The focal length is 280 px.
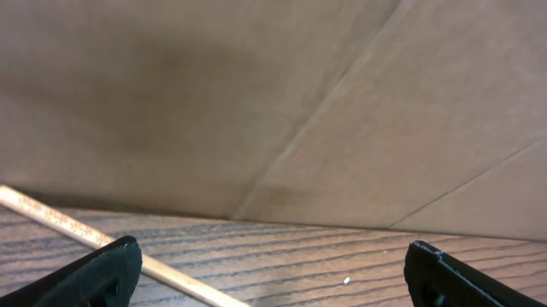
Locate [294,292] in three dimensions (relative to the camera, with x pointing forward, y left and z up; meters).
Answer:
(0.168, -0.012, -0.084)

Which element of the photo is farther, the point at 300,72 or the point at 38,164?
the point at 38,164

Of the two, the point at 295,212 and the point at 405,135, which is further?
the point at 295,212

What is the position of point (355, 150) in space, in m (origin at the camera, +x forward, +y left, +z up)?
(0.128, -0.038, 0.002)

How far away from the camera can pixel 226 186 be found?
5.58 inches

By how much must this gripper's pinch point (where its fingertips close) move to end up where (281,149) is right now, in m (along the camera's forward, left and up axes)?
(0.026, -0.004, 0.036)

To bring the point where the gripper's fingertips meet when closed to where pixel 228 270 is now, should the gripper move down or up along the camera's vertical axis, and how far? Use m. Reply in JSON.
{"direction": "down", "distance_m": 0.033}

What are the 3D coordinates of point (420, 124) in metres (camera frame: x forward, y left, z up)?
(0.119, -0.063, 0.013)

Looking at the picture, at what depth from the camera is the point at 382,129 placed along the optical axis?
0.385ft

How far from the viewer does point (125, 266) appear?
0.086 m

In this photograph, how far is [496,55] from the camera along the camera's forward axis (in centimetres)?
9.5

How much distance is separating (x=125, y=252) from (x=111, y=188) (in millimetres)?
60

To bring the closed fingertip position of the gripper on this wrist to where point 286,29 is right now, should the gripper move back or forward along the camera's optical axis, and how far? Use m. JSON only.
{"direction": "back", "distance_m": 0.019}

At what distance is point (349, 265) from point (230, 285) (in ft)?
0.291

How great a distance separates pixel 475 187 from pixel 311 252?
0.118m

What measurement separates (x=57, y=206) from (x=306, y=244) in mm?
147

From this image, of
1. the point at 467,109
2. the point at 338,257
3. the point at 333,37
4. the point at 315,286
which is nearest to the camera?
the point at 333,37

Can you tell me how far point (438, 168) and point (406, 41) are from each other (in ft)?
0.313

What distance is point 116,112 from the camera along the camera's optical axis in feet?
0.317

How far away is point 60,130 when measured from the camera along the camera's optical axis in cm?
10.2

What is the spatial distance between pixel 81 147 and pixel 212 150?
0.051 m

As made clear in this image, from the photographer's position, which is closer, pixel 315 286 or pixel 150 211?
pixel 150 211

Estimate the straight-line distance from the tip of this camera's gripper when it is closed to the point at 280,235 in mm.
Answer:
95

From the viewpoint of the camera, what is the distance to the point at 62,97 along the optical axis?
0.090 meters

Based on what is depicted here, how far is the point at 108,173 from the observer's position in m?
0.124

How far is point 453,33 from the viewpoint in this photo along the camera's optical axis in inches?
3.34

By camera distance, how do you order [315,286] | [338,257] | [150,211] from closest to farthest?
1. [150,211]
2. [315,286]
3. [338,257]
